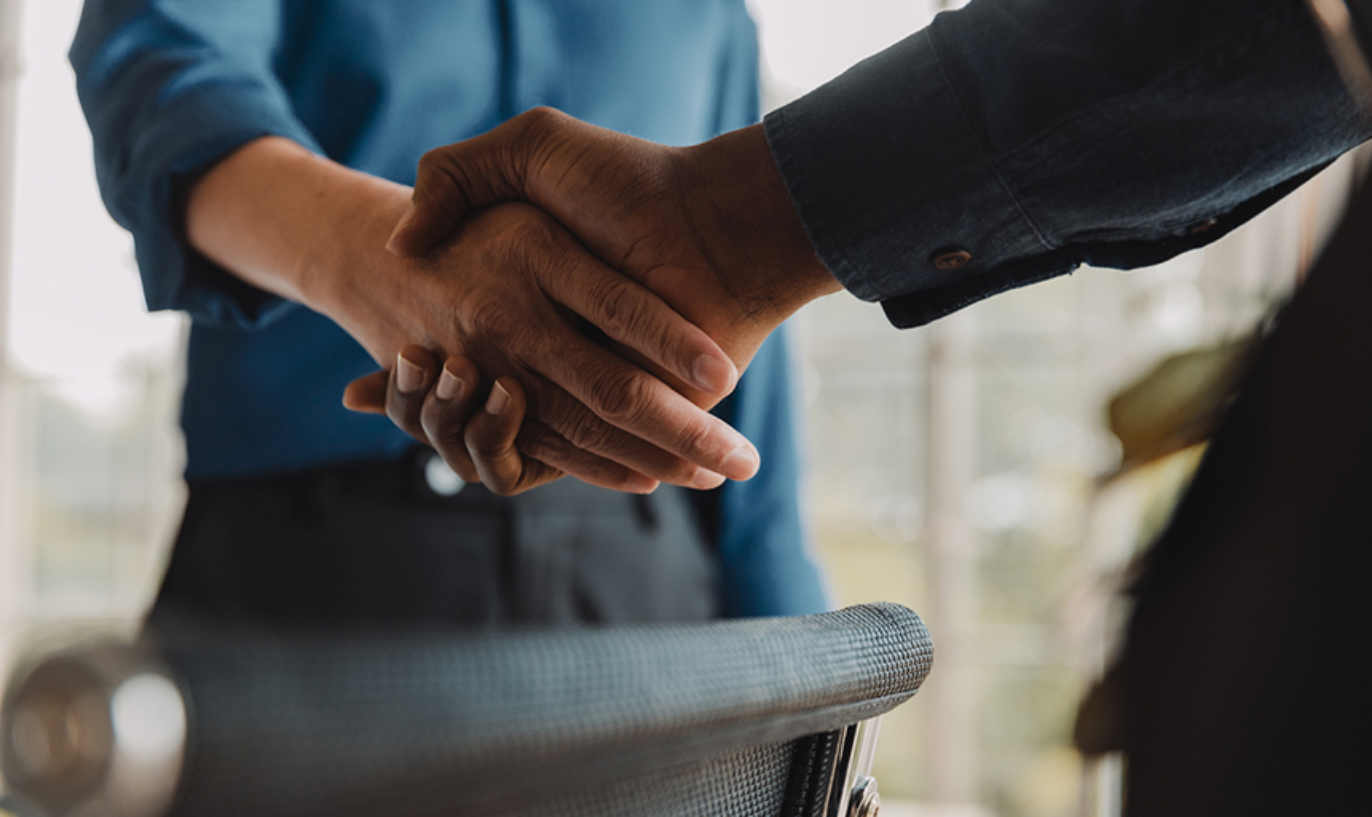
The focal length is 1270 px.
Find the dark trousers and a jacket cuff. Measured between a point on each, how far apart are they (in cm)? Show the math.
Dark trousers: pixel (431, 551), depth ≈ 81.5 cm
Jacket cuff: pixel (889, 189), depth ≈ 58.4 cm
Offset across the image ≈ 32.1 cm
Depth offset = 81.5 − 58.4 = 23.1 cm
Total distance = √(offset across the image² + depth offset²) = √(32.1² + 23.1²) = 39.5 cm
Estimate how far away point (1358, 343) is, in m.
0.290
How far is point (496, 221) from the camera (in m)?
0.659
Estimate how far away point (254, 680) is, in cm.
28.0
